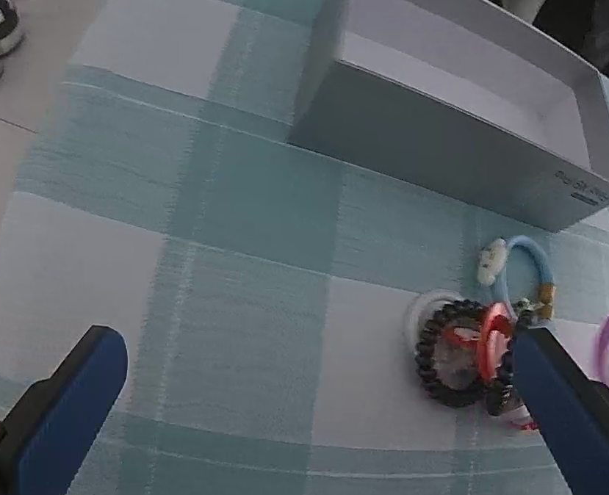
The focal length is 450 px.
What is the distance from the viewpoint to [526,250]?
0.246 m

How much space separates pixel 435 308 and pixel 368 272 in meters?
0.039

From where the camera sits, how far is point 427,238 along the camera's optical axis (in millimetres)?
225

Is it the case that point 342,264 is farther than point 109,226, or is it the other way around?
point 342,264

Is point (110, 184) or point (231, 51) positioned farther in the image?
point (231, 51)

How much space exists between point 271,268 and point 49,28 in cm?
74.5

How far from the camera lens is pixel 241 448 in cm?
16.5

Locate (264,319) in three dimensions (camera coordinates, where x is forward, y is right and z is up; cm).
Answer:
(18.5, -1.6, -3.0)

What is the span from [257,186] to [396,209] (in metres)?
0.071

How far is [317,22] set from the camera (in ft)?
0.801

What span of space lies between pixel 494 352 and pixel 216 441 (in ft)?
0.401

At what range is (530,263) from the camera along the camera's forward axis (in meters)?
0.245

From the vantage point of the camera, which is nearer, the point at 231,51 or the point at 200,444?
the point at 200,444

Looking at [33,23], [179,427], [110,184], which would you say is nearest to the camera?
[179,427]

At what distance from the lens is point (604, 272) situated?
0.867 ft

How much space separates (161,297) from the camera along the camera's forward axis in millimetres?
174

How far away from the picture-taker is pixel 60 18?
0.659 m

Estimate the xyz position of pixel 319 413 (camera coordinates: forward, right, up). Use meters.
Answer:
(0.179, 0.006, -0.069)

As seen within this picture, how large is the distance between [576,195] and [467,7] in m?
0.124

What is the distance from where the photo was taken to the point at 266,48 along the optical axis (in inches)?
9.14

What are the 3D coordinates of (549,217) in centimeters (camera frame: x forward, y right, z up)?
(24.2, 14.5, 1.5)

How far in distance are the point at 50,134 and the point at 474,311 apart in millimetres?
213

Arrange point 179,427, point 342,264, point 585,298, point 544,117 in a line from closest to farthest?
point 179,427 < point 342,264 < point 585,298 < point 544,117
